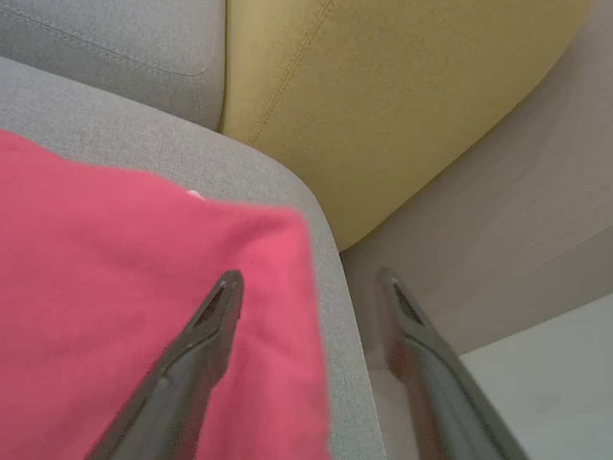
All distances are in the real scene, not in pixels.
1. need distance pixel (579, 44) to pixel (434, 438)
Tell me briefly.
roughly 52.6 cm
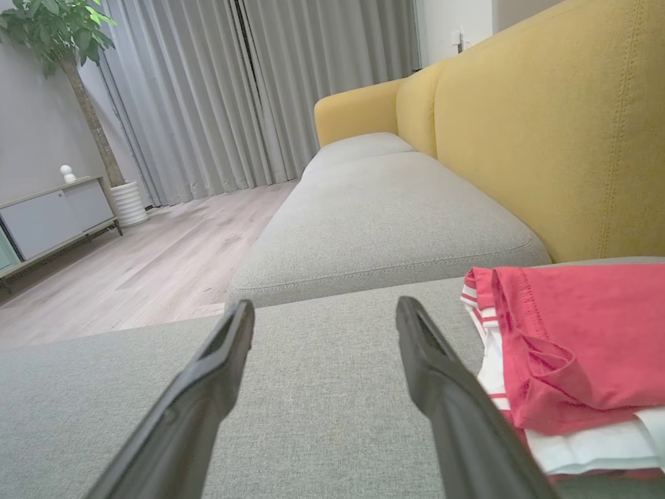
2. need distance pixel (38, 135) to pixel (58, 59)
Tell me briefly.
roughly 62.2 cm
